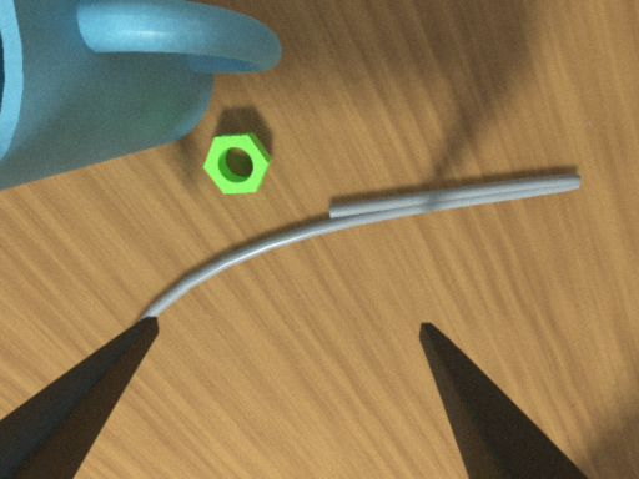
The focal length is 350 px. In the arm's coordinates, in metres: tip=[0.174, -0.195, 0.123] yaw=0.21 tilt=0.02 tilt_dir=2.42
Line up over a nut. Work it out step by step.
Nut: pixel (222, 170)
Spot straight below the gripper: (298, 268)
Gap right in the image: about -0.035 m
Gap up in the image: about 0.056 m
Image right, in the arm's axes = (cos(yaw), sin(yaw)) = (cos(0.21), sin(0.21)) = (0.978, 0.208)
Image up, in the arm's axes = (-sin(yaw), cos(yaw)) = (-0.208, 0.978)
Move = gap right * image right + gap up * image up = -0.035 * (0.978, 0.208) + 0.056 * (-0.208, 0.978) = (-0.046, 0.047) m
New position = tip + move = (0.174, -0.195) + (-0.046, 0.047) = (0.128, -0.148) m
Distance to move = sqrt((-0.046)^2 + 0.047^2) = 0.066 m
Lined up before moving (within 0.02 m)? 0.066 >= 0.02, so no
